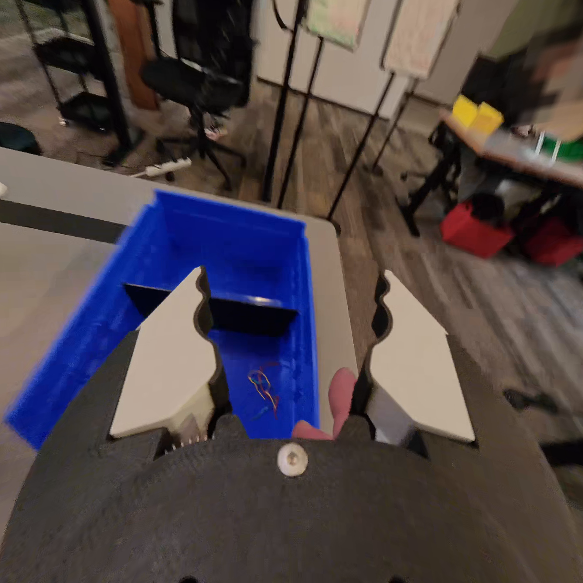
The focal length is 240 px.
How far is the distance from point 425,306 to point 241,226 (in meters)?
1.544

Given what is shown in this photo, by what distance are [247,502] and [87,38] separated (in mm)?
4785

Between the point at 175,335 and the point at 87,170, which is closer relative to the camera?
the point at 175,335

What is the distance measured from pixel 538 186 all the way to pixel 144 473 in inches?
96.63

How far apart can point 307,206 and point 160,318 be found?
197.7 cm

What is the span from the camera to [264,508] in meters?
0.043

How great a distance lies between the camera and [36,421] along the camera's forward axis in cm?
17.8

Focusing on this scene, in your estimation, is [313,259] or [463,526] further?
[313,259]

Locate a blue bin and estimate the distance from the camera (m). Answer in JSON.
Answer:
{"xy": [79, 331], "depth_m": 0.207}

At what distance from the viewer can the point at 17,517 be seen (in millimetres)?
45

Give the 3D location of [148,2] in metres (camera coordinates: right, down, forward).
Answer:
(-0.718, -1.455, 1.232)

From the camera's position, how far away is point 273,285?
1.340 feet

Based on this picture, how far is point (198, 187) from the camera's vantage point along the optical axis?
5.639ft

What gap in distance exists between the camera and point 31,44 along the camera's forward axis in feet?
7.968

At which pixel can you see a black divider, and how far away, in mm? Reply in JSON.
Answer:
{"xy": [252, 315], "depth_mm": 303}

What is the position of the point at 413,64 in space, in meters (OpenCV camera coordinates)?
(0.531, -0.990, 1.069)

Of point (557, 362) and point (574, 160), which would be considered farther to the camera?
point (574, 160)

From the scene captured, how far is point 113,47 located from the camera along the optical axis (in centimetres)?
291.3

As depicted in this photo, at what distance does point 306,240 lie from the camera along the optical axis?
34.4 centimetres
